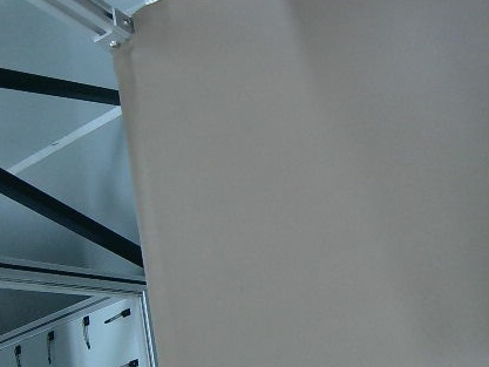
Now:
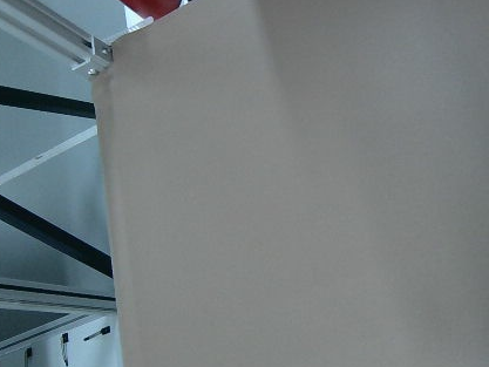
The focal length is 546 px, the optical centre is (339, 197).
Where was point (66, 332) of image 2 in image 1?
[87, 315]
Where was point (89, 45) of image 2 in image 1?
[110, 16]
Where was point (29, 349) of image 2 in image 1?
[51, 333]
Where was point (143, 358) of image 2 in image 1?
[170, 327]
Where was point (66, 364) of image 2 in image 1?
[88, 346]
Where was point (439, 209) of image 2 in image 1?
[469, 171]
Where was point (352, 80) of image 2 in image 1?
[377, 44]
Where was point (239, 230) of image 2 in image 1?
[265, 198]
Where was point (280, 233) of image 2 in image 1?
[306, 201]
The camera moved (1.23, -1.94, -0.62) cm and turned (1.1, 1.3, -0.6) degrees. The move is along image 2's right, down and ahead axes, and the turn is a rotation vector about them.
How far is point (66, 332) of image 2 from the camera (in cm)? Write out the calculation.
Same point in image 1: (87, 315)
Lens distortion: small
Without the rotation = (87, 315) rotated by (-1.1, -1.3, 0.6) degrees = (69, 325)
Disparity in y = 325 - 332 = -7 px, too small to triangulate
Depth by eye ≈ 131.4 cm
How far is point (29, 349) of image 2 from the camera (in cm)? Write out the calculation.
Same point in image 1: (51, 333)
Lens distortion: small
Without the rotation = (51, 333) rotated by (-1.1, -1.3, 0.6) degrees = (32, 343)
Disparity in y = 343 - 349 = -6 px, too small to triangulate
Depth by eye ≈ 134.3 cm
